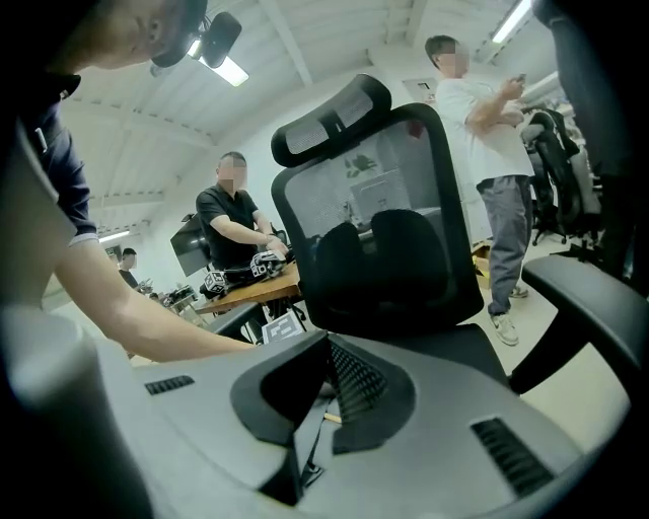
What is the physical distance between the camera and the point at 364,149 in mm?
338

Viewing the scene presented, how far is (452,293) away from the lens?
28.6 centimetres

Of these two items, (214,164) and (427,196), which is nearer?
(427,196)

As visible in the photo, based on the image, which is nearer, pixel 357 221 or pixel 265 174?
pixel 357 221

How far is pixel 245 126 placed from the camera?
1535 mm

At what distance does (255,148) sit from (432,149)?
2.152 metres

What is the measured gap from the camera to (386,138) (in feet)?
0.999

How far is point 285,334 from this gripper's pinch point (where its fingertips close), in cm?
13.6

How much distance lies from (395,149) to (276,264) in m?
0.535

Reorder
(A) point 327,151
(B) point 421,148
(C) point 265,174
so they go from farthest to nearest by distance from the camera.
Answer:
(C) point 265,174 → (A) point 327,151 → (B) point 421,148

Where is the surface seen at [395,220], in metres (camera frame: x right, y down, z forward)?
(0.152, -0.083, 0.319)

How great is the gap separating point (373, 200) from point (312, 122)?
0.294m

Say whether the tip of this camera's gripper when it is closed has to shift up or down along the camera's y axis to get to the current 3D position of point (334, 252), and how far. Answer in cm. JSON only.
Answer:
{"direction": "up", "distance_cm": 6.5}

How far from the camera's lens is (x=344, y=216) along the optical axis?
1.238 feet

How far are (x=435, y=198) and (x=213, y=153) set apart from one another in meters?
2.799

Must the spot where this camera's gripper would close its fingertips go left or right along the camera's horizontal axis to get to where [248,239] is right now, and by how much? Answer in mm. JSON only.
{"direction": "left", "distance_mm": 381}

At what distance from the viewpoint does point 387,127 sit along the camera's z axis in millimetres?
294

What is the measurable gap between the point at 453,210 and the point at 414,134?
198 millimetres

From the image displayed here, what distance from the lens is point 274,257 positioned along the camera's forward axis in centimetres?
55.4

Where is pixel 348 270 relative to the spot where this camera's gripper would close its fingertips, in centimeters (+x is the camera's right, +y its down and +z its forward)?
(5.8, -2.2, 27.0)

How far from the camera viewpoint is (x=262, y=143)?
1591mm

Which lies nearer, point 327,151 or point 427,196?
point 427,196

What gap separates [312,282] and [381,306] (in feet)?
0.632

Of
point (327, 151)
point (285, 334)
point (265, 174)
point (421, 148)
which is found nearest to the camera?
point (285, 334)

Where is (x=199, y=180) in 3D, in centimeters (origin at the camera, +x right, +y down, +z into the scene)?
(-204.9, -122.9, 185.9)

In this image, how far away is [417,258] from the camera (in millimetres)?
308

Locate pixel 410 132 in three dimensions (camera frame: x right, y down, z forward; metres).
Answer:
(0.193, -0.294, 0.271)
